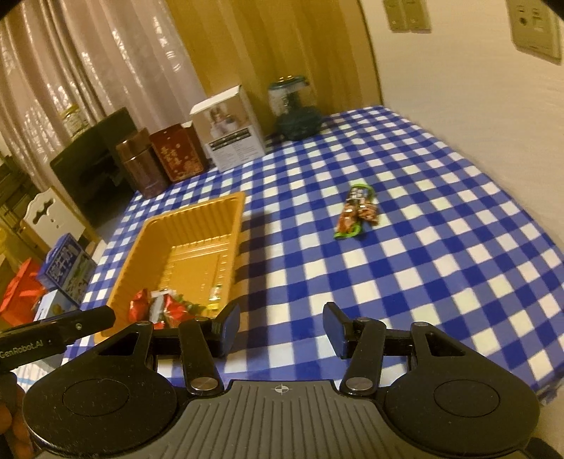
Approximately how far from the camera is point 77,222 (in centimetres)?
129.5

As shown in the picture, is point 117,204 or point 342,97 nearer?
point 342,97

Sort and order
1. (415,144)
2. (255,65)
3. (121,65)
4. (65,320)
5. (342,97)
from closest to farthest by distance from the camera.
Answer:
(65,320) < (415,144) < (255,65) < (342,97) < (121,65)

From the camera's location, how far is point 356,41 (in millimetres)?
574

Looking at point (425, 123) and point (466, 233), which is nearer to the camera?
point (466, 233)

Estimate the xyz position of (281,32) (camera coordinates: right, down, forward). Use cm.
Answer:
(0.2, -57.9, 54.8)

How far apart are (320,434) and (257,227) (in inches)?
16.76

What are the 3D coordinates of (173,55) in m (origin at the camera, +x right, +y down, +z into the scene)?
(-0.626, -1.095, 1.147)

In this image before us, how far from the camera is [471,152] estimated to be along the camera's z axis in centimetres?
39.1

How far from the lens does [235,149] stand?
64.0 cm

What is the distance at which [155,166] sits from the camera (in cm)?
67.8

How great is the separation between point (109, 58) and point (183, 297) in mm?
1684

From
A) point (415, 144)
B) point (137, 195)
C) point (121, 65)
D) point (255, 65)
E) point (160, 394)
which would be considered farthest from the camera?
point (121, 65)

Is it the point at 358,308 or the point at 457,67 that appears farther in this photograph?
the point at 457,67

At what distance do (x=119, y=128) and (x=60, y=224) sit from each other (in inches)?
31.63

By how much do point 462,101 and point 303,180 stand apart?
36.6 centimetres

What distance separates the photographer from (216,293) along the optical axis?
36.5cm

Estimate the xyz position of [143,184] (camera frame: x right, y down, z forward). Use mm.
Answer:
(-404, -176, 687)

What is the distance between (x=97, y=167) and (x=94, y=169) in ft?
0.049

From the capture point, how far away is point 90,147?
2.406 feet

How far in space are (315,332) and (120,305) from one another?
292mm

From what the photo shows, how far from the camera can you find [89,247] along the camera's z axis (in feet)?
4.606

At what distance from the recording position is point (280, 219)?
0.453m
